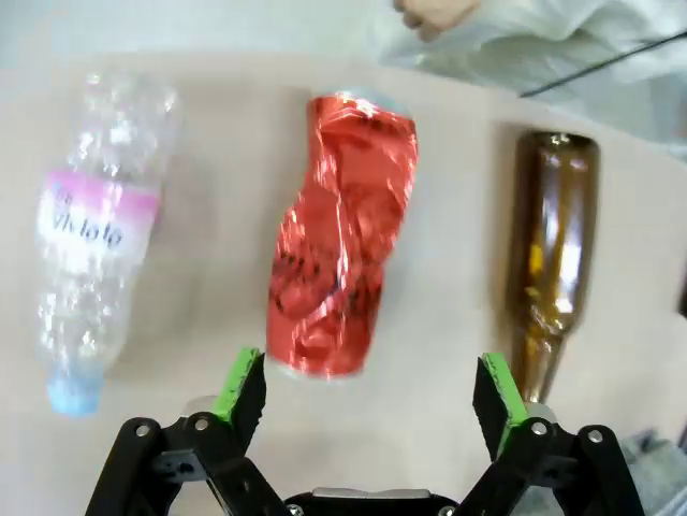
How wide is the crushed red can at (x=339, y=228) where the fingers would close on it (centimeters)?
5.1 centimeters.
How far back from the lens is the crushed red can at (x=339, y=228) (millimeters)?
160 millimeters.
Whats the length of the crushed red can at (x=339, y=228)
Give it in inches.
4.7 inches.
